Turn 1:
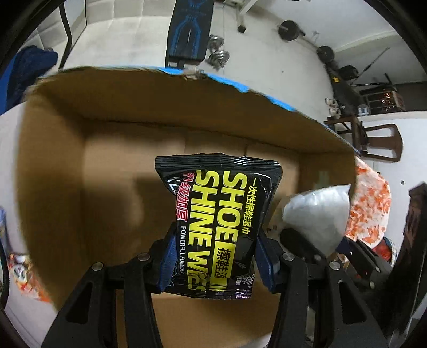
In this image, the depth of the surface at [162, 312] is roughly 160 millimetres.
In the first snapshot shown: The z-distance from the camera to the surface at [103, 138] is 144 millimetres.
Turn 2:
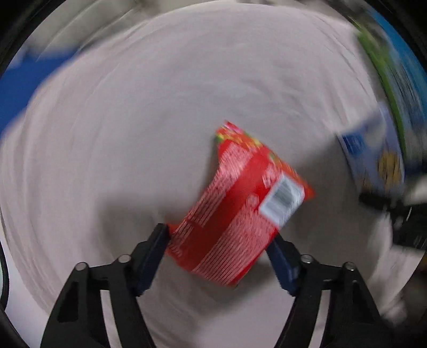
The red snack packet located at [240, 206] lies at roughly 90 millimetres from the camera.
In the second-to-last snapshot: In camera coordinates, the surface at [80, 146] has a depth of 124 millimetres.
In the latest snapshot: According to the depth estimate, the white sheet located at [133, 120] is 111 millimetres from the camera.
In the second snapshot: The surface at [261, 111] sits 110 millimetres from the camera.
